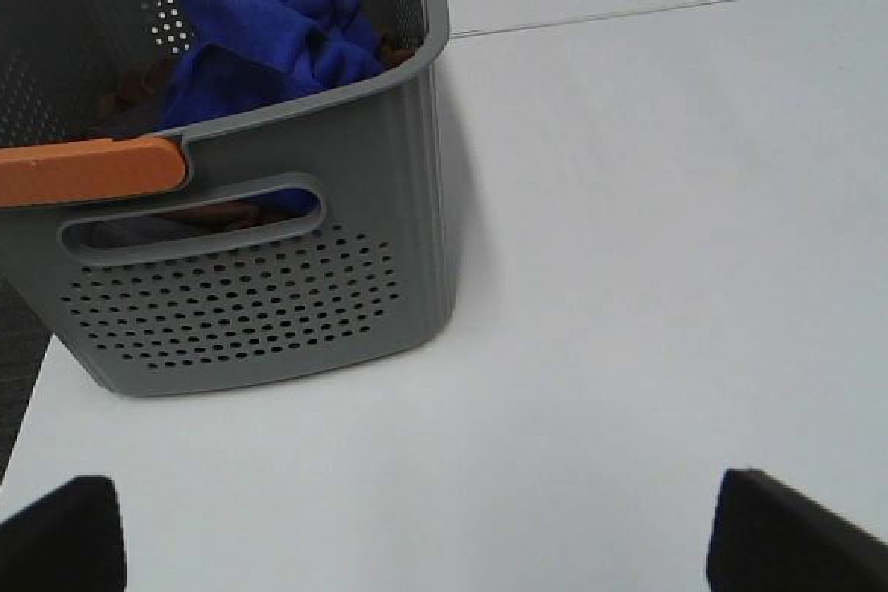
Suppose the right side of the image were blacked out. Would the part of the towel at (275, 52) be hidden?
No.

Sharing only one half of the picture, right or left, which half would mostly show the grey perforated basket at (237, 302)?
Left.

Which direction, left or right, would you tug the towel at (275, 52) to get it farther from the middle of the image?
Left.

